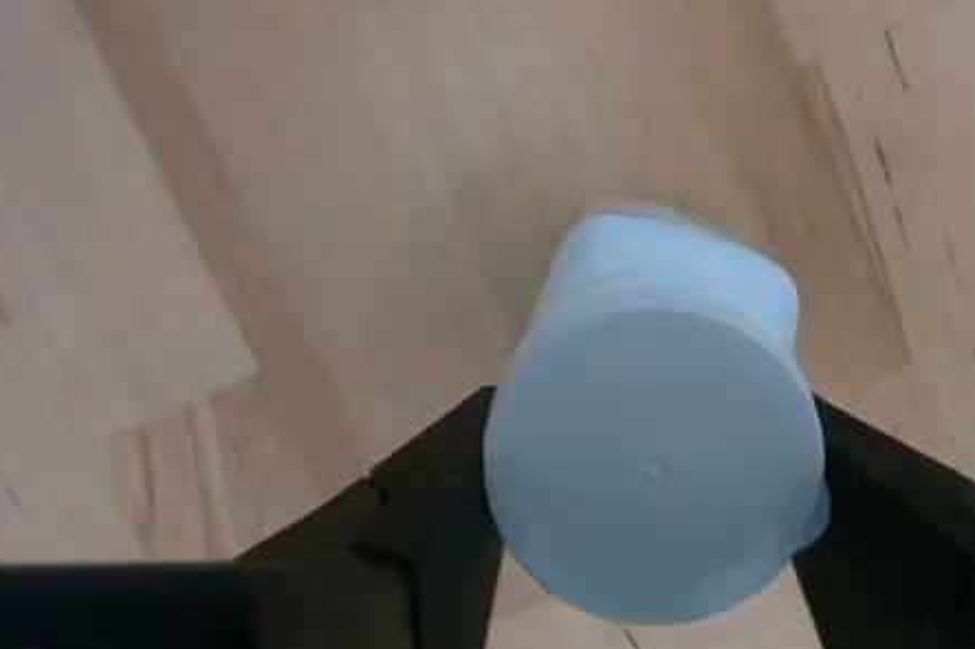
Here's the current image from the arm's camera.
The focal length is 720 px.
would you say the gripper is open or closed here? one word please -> closed
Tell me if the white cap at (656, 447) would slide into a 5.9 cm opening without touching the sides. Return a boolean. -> true
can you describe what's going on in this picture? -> two dark gripper fingers are on either side of a pale bluish-white object with a round, flat top. below it is a light wooden surface with visible grain and joined boards. nothing else is sitting on the wood in view.
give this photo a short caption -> gripper holding a pale, round-topped object
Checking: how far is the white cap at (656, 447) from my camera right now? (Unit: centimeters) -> Somewhere near 7.8 cm.
